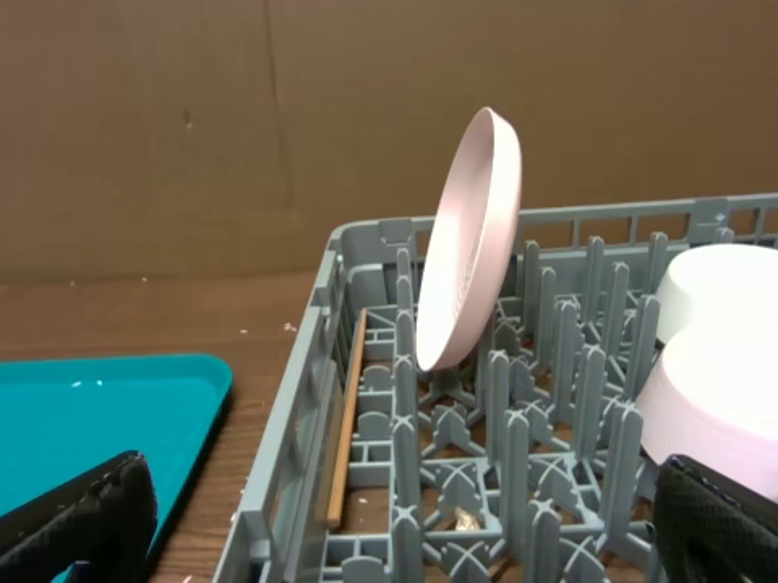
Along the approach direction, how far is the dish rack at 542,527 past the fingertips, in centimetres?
Roughly 7.5cm.
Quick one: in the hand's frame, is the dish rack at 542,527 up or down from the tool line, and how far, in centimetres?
The TCP, moving up or down in the gripper's own frame to center on the dish rack at 542,527, needs to go 9.8cm down.
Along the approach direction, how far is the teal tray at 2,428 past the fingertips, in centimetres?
Roughly 24.9cm.
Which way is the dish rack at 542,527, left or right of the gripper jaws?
right
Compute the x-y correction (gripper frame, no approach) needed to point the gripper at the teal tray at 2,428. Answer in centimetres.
In gripper coordinates, pointing the fingers straight at the teal tray at 2,428 calls for a shift of 31.2cm to the left and 19.5cm down.
